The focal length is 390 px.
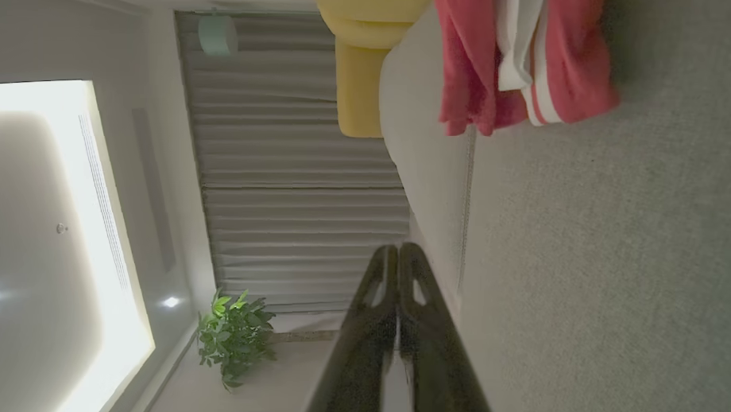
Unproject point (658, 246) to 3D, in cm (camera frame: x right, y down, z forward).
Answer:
(11.4, 1.6, 14.2)

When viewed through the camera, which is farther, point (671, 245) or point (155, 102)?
point (155, 102)

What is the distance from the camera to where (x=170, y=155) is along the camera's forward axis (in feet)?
12.326

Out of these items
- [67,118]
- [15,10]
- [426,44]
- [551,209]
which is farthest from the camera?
[67,118]

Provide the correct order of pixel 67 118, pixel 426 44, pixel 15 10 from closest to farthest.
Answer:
pixel 426 44 → pixel 15 10 → pixel 67 118

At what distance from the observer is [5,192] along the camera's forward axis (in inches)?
88.94

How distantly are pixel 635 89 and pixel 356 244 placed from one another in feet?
13.130

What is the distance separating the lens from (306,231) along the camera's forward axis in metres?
4.072

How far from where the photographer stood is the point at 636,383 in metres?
0.150

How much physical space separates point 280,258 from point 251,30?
2.160 metres

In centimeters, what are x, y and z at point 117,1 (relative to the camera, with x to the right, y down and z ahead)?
(-177.9, -146.9, 295.6)

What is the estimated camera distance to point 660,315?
0.140 meters

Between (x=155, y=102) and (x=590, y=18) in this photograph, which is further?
(x=155, y=102)

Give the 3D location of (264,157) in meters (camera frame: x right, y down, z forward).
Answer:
(-0.946, -0.452, 3.822)

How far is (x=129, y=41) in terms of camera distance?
128.53 inches

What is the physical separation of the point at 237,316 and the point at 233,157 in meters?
1.464

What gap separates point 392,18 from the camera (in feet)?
4.470

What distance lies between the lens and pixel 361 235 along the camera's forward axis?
4.096 meters

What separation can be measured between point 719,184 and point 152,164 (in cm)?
414.5

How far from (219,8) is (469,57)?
367.0 centimetres

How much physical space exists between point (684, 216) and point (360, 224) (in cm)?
393.0

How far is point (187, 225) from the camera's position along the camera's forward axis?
3.984 metres

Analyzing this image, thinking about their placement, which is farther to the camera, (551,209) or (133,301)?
(133,301)
